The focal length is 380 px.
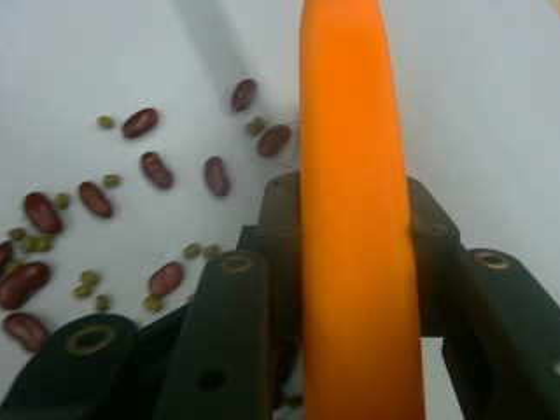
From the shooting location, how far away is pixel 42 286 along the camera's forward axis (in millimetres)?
126

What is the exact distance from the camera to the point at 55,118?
5.76 inches

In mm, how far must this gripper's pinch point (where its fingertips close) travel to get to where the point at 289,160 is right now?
52

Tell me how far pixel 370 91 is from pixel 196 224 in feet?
0.288

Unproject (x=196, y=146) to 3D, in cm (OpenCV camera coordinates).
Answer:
(-3.2, -2.5, 15.0)

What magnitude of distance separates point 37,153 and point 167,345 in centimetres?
10.6

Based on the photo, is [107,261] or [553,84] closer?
[107,261]

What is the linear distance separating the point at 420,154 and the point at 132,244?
12.2 cm

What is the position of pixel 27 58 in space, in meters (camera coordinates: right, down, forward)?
(-0.096, -0.058, 0.153)

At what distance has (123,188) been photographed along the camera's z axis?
0.462ft

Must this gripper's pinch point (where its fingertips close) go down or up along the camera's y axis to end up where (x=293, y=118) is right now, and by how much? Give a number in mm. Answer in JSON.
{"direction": "up", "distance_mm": 45}

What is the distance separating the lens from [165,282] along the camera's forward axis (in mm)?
131

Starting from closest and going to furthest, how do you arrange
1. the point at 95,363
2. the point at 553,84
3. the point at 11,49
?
the point at 95,363
the point at 11,49
the point at 553,84

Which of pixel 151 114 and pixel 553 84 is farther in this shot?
pixel 553 84

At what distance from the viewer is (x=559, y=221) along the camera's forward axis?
0.163 meters

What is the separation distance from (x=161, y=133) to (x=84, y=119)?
28 mm

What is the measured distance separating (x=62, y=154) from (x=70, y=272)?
0.141 feet

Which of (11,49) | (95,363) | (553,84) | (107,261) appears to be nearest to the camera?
(95,363)

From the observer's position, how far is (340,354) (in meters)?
0.058

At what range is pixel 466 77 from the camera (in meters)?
0.184

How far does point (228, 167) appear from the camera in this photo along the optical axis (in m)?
0.149

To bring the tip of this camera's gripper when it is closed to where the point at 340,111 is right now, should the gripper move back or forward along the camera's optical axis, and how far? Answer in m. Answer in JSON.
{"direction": "back", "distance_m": 0.042}

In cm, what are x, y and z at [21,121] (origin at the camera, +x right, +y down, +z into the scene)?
(-9.2, -3.2, 14.4)

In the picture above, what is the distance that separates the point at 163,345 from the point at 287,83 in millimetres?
128

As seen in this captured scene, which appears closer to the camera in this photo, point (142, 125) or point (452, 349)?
point (452, 349)

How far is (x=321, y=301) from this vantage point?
0.060 m

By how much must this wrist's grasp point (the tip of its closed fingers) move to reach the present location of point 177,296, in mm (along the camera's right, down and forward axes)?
(-52, 23, 19)
